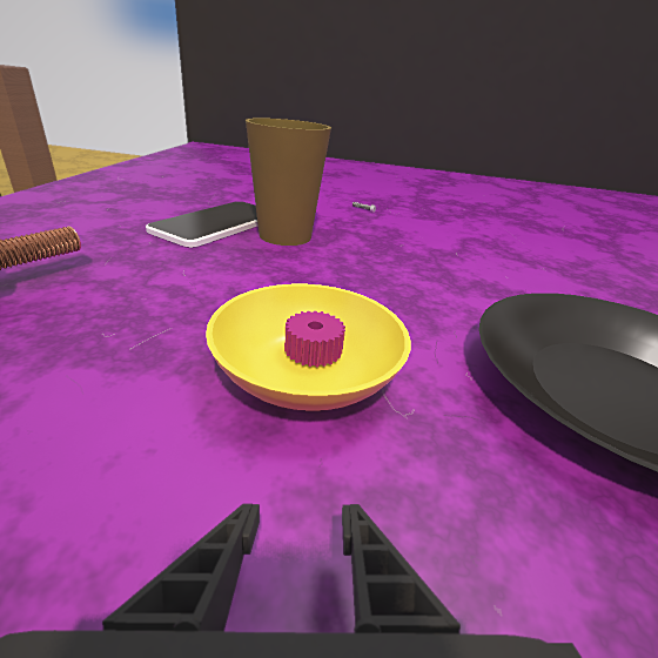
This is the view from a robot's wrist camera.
pre-approach end effector alignment for the bolt at (38, 246): Left 20.0cm and up 9.8cm
the bolt at (38, 246) along-axis offset from the fingertips: 16.6cm
the cup at (287, 176) left/right of gripper: Left
distance from camera to the gear at (314, 338): 22.2cm
the plate at (582, 366) L-R distance from jaws: Right 17.3cm
